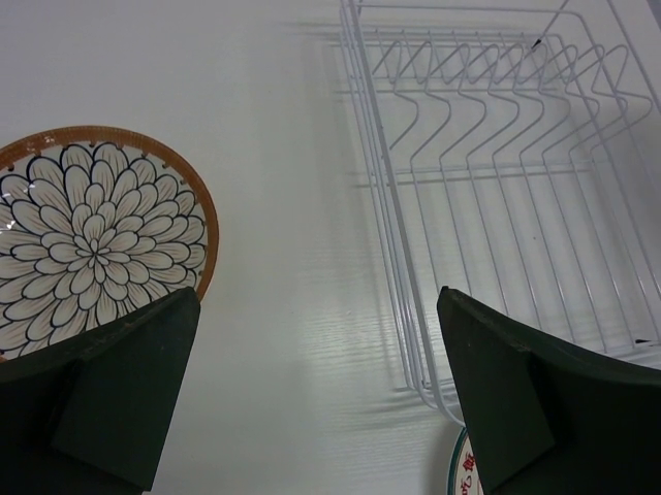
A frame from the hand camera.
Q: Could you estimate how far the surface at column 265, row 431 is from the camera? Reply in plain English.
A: The depth of the surface at column 265, row 431 is 0.316 m.
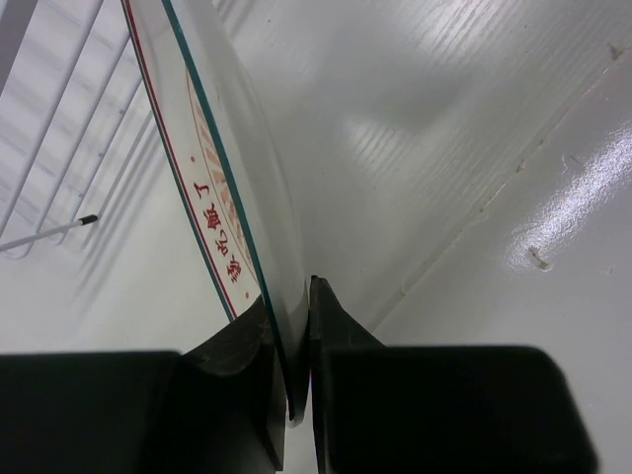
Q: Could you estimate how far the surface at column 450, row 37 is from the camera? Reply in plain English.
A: The depth of the surface at column 450, row 37 is 0.210 m.
